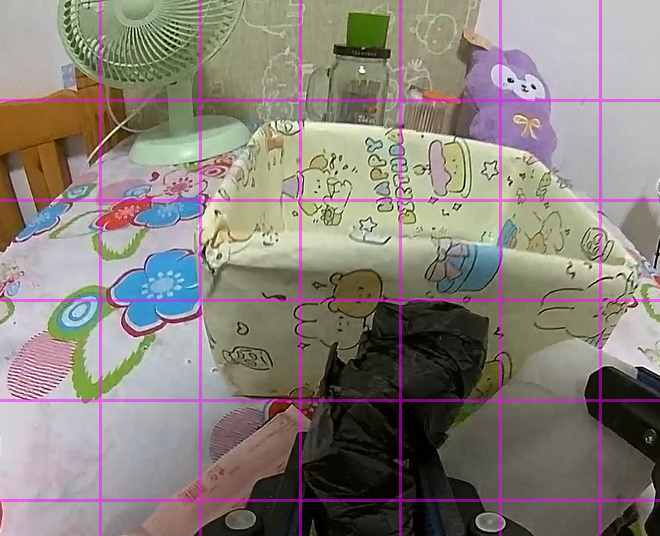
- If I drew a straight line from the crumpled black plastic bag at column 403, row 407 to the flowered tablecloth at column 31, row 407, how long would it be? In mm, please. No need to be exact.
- ~221 mm
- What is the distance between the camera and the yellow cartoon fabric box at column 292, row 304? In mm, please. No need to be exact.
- Around 151 mm.
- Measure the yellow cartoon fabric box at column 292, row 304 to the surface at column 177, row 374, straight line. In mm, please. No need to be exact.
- That's roughly 104 mm.
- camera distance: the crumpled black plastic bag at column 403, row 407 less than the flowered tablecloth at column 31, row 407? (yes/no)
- yes
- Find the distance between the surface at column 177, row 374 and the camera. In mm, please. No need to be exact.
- Maybe 210 mm.
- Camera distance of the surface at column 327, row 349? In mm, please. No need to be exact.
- Roughly 170 mm from the viewpoint.
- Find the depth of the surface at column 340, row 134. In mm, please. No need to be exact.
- The camera is 262 mm from the surface at column 340, row 134.
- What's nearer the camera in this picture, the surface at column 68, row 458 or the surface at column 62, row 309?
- The closer one is the surface at column 68, row 458.
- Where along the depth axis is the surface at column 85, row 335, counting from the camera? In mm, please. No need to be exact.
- Looks like 230 mm.
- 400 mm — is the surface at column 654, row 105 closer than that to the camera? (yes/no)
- no
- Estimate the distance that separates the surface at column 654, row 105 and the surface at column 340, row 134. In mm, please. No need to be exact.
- About 738 mm, straight-line.
